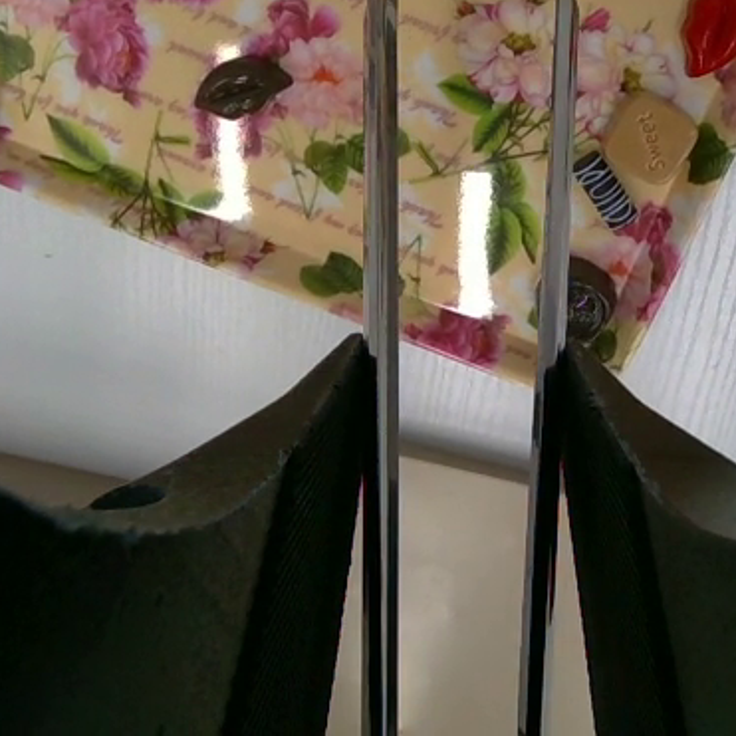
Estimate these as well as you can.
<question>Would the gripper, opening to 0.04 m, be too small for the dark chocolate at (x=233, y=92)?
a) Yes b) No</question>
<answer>b</answer>
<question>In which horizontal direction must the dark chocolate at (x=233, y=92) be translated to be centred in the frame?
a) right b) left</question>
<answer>a</answer>
